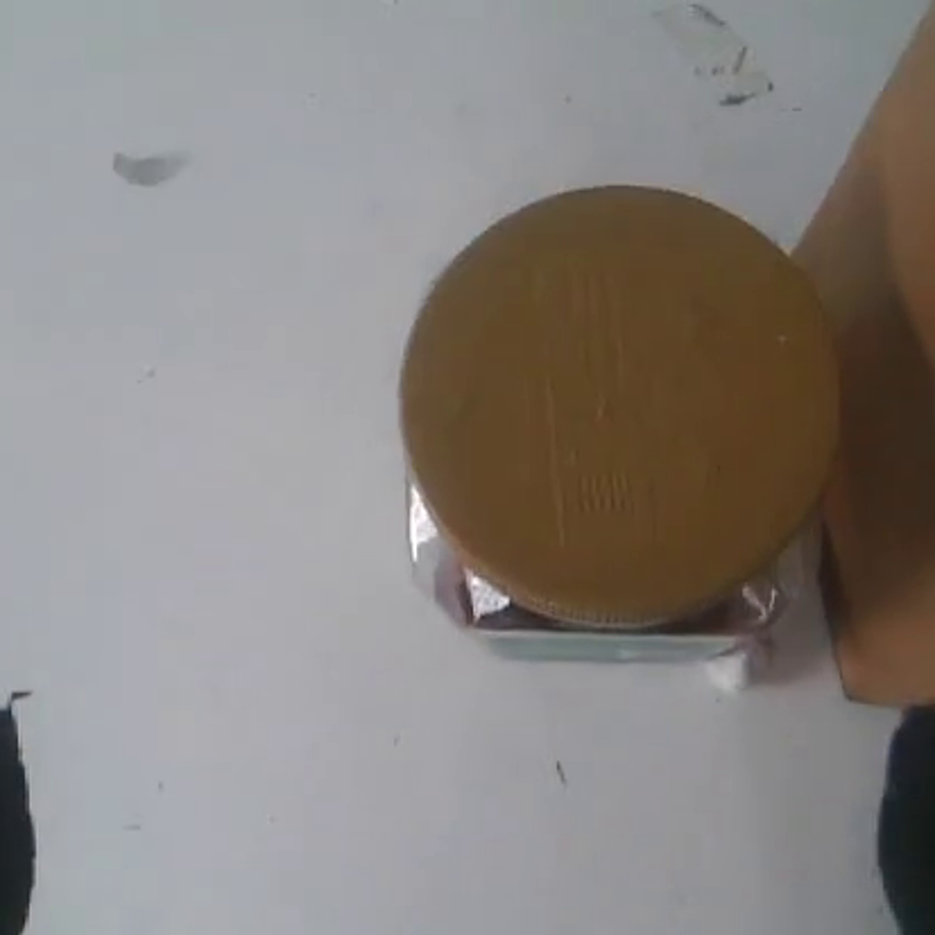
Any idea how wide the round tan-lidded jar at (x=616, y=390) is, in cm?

9.2

